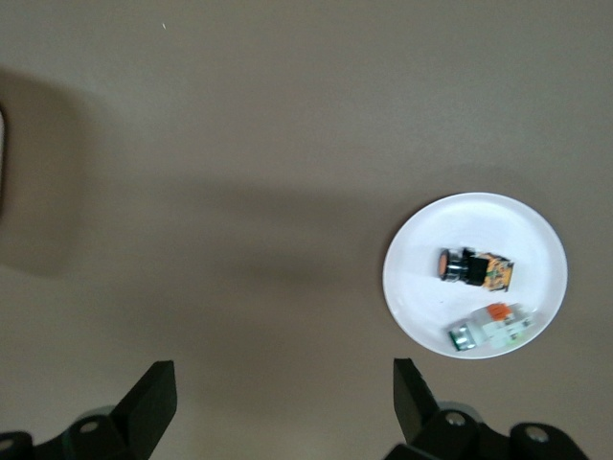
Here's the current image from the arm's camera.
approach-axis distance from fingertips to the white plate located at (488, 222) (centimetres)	23
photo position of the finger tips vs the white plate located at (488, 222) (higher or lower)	lower
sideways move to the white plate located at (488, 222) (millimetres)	right: 204
